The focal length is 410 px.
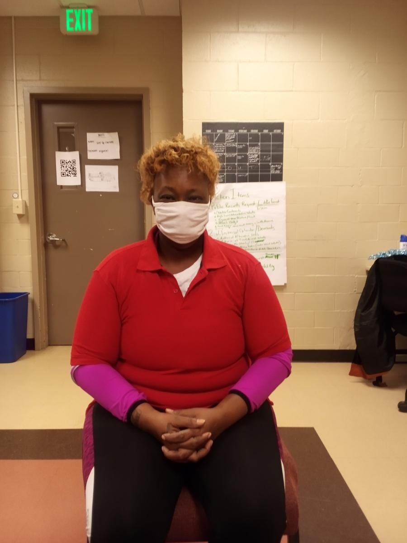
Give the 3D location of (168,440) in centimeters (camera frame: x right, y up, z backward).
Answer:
(-9, -41, -100)

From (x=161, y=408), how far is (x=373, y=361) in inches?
76.9

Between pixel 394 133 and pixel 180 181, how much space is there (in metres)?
2.44

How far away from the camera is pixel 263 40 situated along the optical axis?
293cm

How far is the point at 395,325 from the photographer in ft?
8.49

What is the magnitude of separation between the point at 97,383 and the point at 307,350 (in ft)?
7.87

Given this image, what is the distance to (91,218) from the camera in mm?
3590

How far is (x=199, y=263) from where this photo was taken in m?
1.25

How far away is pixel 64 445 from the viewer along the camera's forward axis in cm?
201

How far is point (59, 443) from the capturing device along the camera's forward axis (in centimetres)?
203

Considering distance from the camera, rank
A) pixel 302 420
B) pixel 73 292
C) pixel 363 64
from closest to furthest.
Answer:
1. pixel 302 420
2. pixel 363 64
3. pixel 73 292

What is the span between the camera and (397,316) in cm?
263

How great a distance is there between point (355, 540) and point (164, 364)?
936mm

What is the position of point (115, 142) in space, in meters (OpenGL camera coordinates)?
(-0.75, 1.10, -3.50)

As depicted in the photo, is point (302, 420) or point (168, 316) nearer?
point (168, 316)

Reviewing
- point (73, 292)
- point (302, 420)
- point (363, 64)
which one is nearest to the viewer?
point (302, 420)

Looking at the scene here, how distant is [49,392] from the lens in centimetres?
265

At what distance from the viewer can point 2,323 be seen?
3182mm

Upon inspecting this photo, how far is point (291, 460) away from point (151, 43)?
3.27 meters

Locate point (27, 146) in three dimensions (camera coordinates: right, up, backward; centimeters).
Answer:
(-146, 103, -340)

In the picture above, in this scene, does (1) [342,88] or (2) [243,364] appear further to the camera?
(1) [342,88]

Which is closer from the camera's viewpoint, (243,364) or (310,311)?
(243,364)

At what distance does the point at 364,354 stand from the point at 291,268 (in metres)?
0.83
